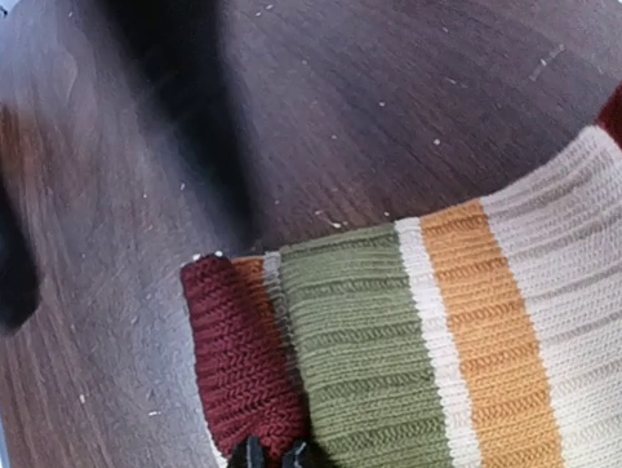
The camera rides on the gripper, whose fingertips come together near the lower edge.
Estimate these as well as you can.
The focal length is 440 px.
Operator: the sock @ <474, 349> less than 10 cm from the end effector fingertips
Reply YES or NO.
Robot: YES.
